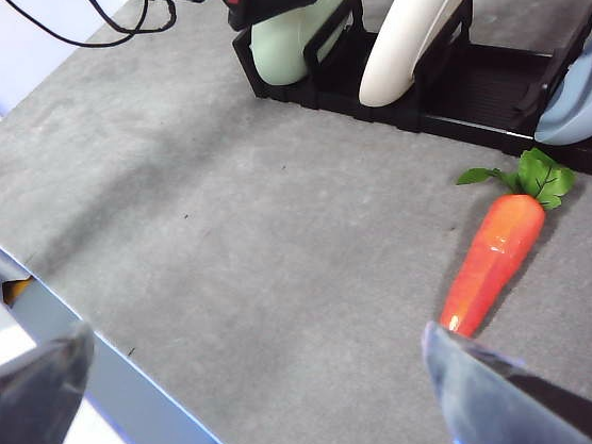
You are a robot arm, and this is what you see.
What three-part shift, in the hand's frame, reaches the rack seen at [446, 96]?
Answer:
right: 19 centimeters, up: 3 centimeters, forward: 39 centimeters
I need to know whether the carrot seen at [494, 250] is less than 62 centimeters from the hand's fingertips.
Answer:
yep
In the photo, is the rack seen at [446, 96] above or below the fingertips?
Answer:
above
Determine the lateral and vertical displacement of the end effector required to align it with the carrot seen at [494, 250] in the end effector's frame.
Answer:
right: 17 centimeters, down: 6 centimeters
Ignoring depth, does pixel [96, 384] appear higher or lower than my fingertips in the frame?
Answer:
lower
